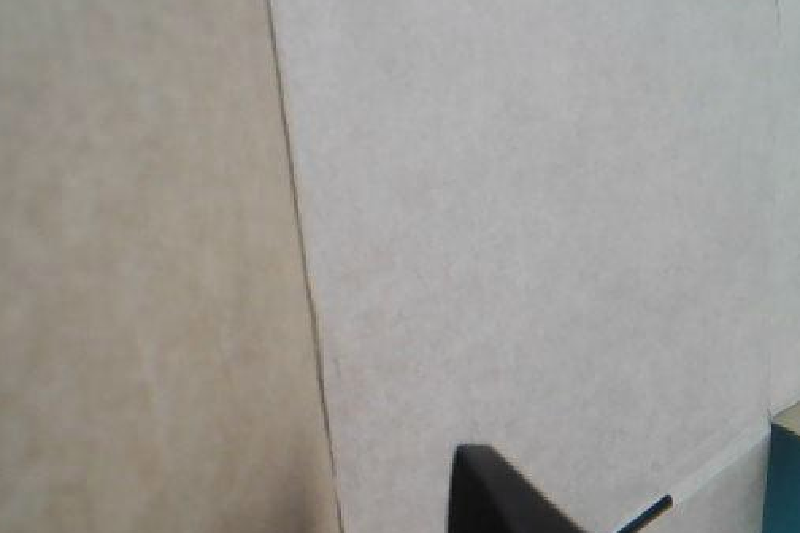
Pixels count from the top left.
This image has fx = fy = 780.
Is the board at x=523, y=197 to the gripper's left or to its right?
right
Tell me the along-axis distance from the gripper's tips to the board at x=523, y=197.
6.5 centimetres
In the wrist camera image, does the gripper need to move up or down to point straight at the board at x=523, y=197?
up
